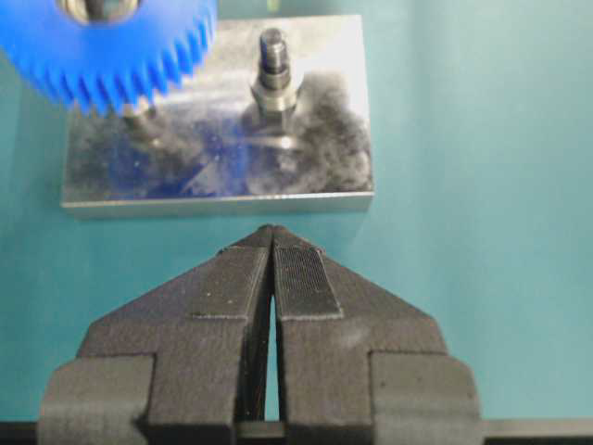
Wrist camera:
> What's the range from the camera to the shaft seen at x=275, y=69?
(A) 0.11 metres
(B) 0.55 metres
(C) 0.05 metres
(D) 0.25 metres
D
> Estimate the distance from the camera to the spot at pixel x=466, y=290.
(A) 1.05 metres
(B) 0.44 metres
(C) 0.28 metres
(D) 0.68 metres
C
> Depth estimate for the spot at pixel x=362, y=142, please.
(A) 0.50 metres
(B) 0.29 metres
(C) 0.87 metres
B
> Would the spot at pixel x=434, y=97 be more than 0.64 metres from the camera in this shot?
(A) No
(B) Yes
A
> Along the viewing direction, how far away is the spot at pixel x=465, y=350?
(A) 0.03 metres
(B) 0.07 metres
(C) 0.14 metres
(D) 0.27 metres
D
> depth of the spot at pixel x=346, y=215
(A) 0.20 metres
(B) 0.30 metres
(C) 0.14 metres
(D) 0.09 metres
B
